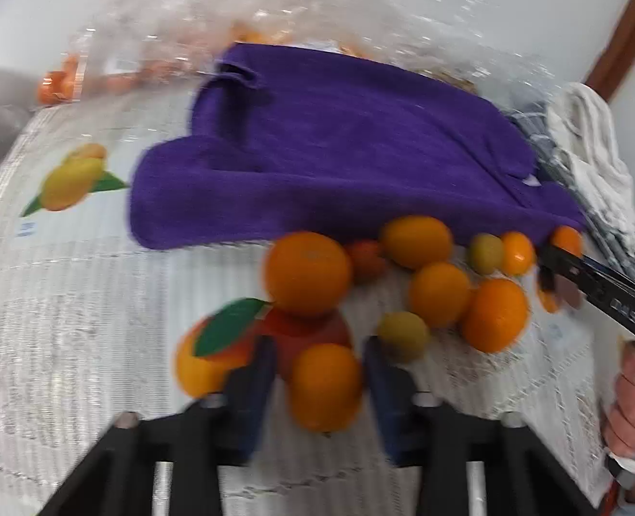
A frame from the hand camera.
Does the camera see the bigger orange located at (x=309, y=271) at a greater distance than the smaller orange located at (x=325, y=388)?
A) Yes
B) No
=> A)
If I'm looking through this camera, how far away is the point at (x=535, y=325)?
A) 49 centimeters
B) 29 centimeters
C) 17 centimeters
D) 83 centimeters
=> C)
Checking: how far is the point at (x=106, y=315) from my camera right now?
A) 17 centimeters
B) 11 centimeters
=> B)
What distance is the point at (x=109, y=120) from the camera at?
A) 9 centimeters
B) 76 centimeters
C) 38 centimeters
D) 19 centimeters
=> D)
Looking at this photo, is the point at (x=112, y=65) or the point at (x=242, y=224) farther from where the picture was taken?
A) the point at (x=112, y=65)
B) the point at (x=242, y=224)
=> A)
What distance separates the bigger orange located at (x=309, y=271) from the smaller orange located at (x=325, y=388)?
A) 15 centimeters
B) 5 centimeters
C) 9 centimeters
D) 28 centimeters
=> B)
